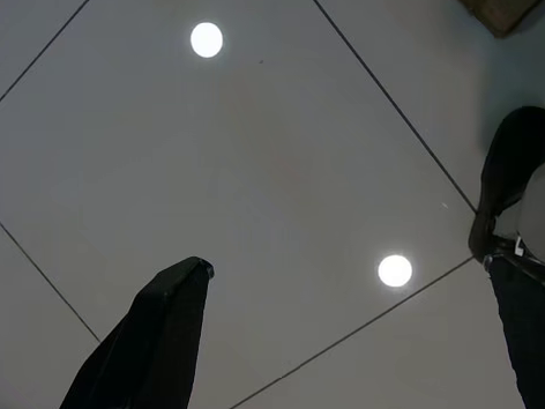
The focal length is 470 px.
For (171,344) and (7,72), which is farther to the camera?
(7,72)

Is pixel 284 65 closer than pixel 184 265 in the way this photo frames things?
No

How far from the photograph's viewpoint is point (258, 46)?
60.1cm

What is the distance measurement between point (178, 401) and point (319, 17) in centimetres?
56.1

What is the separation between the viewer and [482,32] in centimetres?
52.8

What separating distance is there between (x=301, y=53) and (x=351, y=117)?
0.101 m

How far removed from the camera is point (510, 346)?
0.096m

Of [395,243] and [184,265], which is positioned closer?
[184,265]

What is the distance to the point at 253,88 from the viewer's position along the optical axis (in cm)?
61.3

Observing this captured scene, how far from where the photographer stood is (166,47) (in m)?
0.631

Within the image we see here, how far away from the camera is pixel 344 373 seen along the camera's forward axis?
0.667 metres

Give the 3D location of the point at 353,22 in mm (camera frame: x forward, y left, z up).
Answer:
(566, -100, 222)

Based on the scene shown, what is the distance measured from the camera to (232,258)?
2.209 feet

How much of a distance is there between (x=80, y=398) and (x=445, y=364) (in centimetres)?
64.6

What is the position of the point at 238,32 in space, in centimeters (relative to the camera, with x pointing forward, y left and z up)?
(60.3, 4.3, 21.9)

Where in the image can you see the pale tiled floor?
(277, 141)

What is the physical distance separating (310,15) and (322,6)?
0.062 feet

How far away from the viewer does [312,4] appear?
57.4 cm
